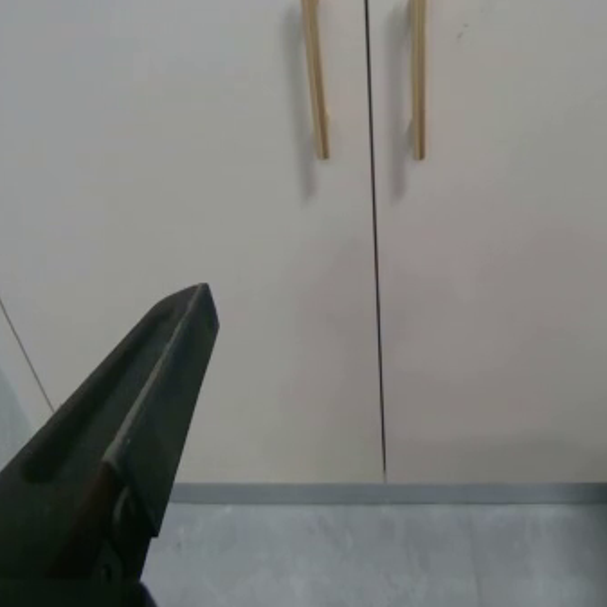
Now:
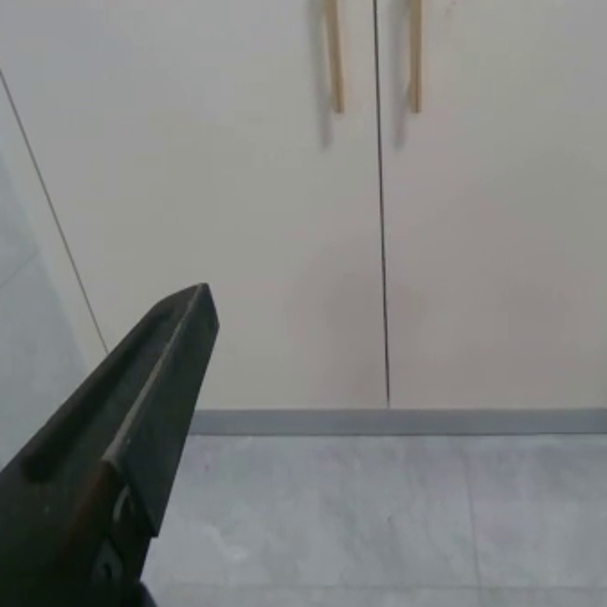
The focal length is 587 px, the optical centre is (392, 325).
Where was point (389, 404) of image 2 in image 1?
[386, 477]
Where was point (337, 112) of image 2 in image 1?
[322, 158]
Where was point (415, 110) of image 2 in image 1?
[417, 157]
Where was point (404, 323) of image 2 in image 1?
[403, 393]
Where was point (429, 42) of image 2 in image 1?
[435, 73]
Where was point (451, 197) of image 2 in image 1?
[460, 254]
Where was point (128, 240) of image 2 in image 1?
[76, 301]
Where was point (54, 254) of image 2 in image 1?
out of view
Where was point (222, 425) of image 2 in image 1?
[197, 495]
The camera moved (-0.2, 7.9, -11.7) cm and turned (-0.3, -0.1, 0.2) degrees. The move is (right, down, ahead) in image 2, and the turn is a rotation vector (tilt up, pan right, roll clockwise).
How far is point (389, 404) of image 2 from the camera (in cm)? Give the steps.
In image 1: (386, 477)
Lens distortion: small
With the camera's turn undone = (386, 477) rotated by (0.3, 0.1, -0.2) degrees = (388, 474)
Parallax in y = 474 - 404 = 70 px
Pixels from centre = 474 - 325 = 149 px
Depth = (focal length * move down - pixels from centre * move ahead) / parallax = (587 * 7.9 - 149 * (-11.7)) / 70 = (4637.3 - (-1743.3)) / 70 = 6380.6 / 70 = 91.2 cm
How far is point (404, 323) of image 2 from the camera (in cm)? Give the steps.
In image 1: (403, 393)
Lens distortion: small
With the camera's turn undone = (403, 393) rotated by (0.3, 0.1, -0.2) degrees = (404, 390)
Parallax in y = 390 - 323 = 67 px
Pixels from centre = 390 - 325 = 65 px
Depth = (focal length * move down - pixels from centre * move ahead) / parallax = (587 * 7.9 - 65 * (-11.7)) / 67 = (4637.3 - (-760.5)) / 67 = 5397.8 / 67 = 80.6 cm
